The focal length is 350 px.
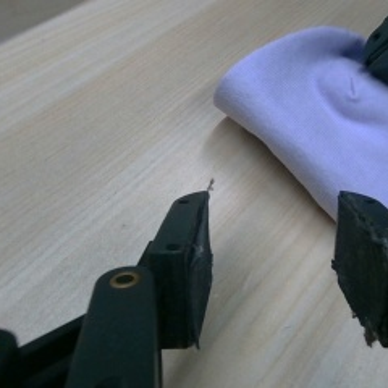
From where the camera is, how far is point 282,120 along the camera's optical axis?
0.456ft

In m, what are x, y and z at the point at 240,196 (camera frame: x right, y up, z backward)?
(0.020, -0.001, -0.148)

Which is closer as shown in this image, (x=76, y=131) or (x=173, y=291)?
(x=173, y=291)

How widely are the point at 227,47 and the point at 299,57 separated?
52mm

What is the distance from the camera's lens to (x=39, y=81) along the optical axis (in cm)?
16.2

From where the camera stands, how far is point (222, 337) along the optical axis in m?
0.123

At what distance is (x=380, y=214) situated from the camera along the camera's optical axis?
77 mm

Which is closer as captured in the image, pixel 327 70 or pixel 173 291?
pixel 173 291

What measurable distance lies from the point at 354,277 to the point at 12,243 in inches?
4.43

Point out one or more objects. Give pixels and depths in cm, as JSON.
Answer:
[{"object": "folded lavender cloth", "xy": [324, 121], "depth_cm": 14.6}]

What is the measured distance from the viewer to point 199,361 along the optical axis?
11.9 cm

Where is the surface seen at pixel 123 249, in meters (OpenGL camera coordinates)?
(-0.025, -0.020, -0.133)

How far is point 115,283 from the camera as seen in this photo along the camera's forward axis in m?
0.069

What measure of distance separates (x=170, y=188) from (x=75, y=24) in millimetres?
98

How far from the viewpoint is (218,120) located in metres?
0.164

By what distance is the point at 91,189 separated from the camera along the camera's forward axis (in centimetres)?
14.2

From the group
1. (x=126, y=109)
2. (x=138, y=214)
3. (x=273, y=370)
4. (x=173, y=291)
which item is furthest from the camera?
(x=126, y=109)

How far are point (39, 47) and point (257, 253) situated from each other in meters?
0.134
